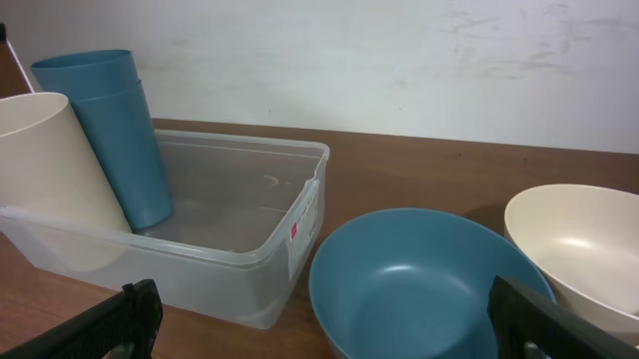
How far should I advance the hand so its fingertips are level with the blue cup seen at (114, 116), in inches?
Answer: 9.8 in
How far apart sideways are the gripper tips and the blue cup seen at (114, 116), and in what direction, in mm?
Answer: 206 mm to the left
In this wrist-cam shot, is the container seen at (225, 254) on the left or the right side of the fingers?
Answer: left
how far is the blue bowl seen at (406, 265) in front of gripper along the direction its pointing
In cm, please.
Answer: 17.8 cm
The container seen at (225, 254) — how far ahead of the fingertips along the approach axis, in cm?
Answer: 11.0 cm
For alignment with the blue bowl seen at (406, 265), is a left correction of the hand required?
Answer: no
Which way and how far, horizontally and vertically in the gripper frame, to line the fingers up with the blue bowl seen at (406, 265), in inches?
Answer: 3.4 in to the right and 5.3 in down
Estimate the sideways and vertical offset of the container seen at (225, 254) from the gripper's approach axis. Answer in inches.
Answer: 2.5 in to the left and 2.8 in down
